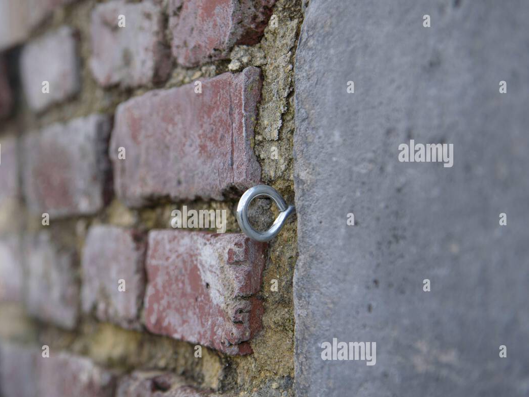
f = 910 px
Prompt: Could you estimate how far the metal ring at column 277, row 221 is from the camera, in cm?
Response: Roughly 58.6 cm

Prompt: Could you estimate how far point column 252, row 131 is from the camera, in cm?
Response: Roughly 59.4 cm

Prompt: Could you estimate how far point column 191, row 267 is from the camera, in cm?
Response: Roughly 62.8 cm

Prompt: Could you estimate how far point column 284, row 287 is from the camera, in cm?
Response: Roughly 59.4 cm

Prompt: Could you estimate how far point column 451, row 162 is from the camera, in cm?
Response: Roughly 49.9 cm

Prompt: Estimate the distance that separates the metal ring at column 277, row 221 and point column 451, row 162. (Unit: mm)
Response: Roughly 127 mm

